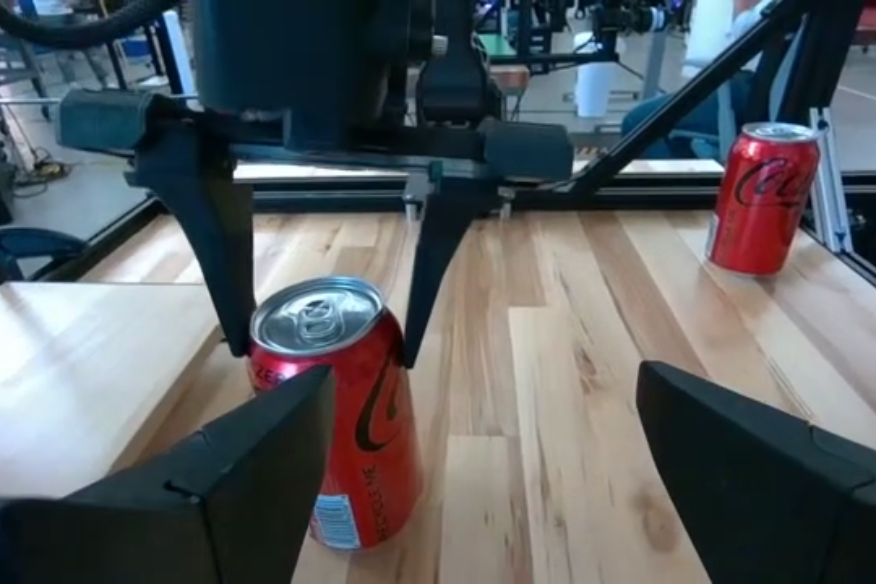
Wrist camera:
From the camera's view, would pushing the dark-topped metal can at (326,323) on its left side make it slide toward the red cola can at (772,159)? yes
If a wiper moved rightward across the whole photo, which would it pass later, the red cola can at (772,159) or the dark-topped metal can at (326,323)? the red cola can
Someone says the red cola can at (772,159) is farther from the camera than the dark-topped metal can at (326,323). Are they right? yes
With depth measured from the camera, does `depth(the red cola can at (772,159)) < depth(the dark-topped metal can at (326,323))` hold? no
A horizontal line sweeps down the photo from the top edge. Which of the red cola can at (772,159) or the dark-topped metal can at (326,323) does it touch first? the red cola can
